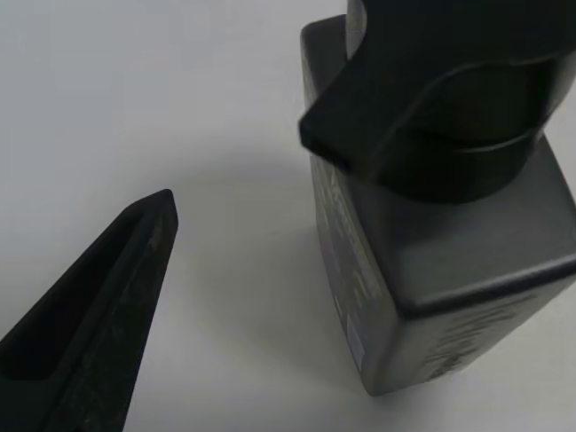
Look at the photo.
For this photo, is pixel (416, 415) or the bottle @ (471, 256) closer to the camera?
The bottle @ (471, 256).
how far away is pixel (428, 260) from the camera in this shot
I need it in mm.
Approximately 86 mm.
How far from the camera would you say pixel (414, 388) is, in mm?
Approximately 175 mm.
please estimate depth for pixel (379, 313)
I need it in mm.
Approximately 98 mm.
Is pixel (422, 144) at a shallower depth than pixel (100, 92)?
Yes.
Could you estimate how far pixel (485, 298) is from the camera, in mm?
Approximately 85 mm.
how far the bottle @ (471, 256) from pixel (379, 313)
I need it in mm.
Approximately 21 mm.
